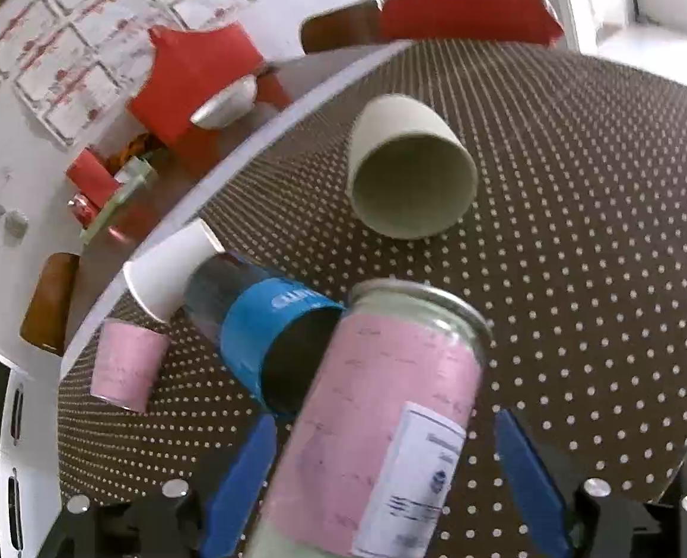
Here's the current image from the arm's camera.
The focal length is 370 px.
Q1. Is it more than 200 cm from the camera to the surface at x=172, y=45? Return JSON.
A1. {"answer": false}

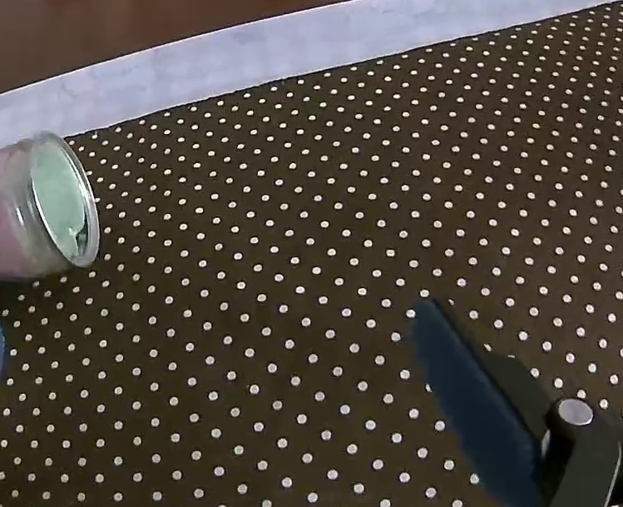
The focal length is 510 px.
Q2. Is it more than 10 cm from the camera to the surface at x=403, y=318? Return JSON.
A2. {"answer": true}

